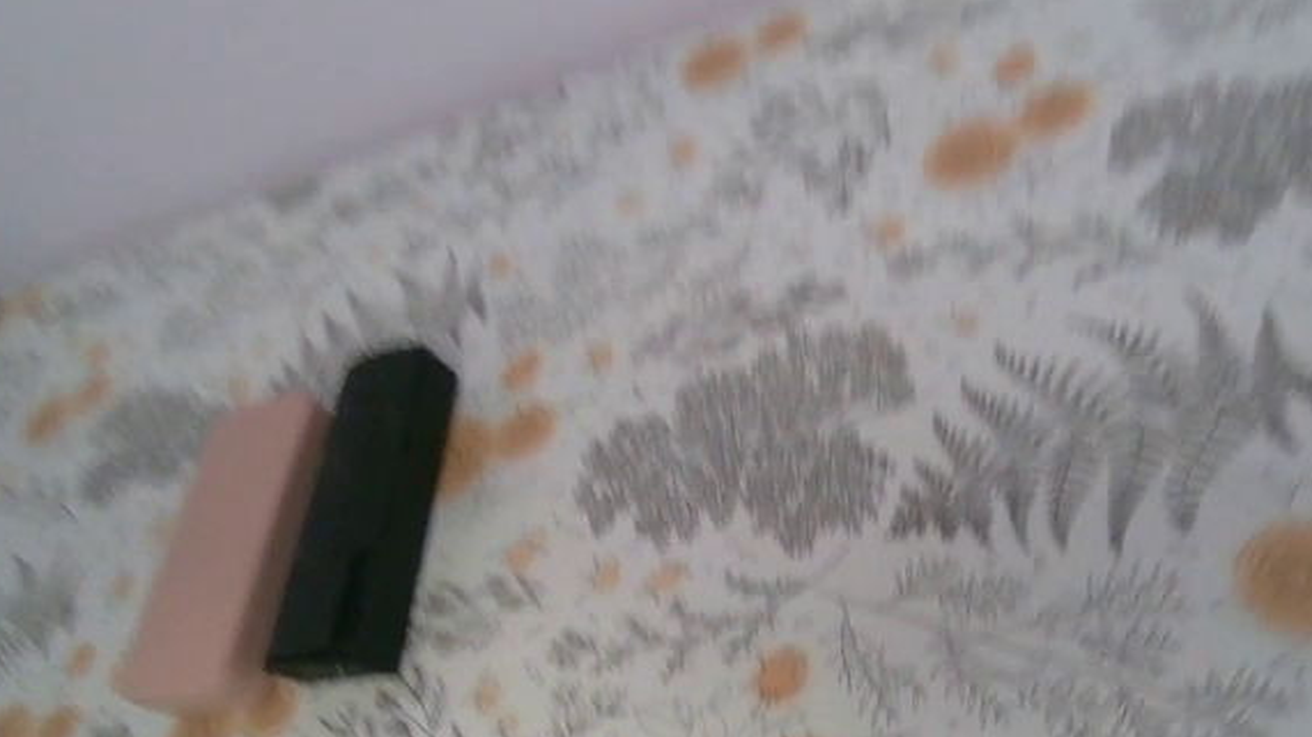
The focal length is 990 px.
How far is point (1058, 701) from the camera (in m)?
0.317
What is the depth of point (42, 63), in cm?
60.1
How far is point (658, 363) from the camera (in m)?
0.456
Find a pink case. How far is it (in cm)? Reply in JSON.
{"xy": [189, 669], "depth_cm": 43.8}
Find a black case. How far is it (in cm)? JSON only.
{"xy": [359, 549], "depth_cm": 43.0}
